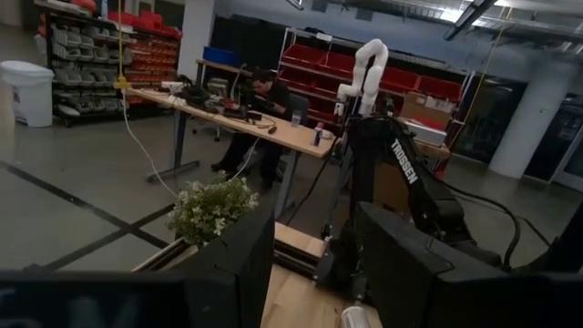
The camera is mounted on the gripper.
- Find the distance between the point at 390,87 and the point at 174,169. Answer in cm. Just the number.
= 325
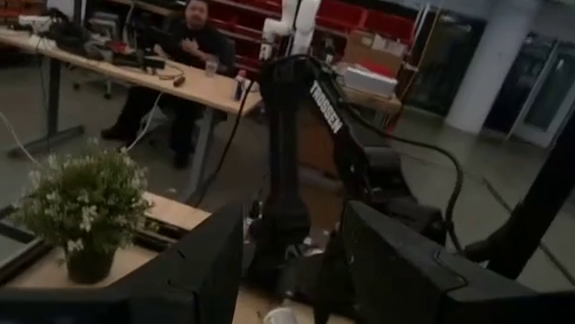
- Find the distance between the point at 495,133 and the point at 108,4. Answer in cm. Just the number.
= 569
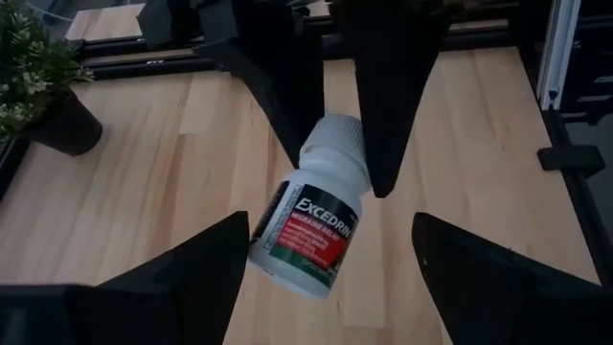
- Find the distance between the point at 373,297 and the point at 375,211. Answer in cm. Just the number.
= 9
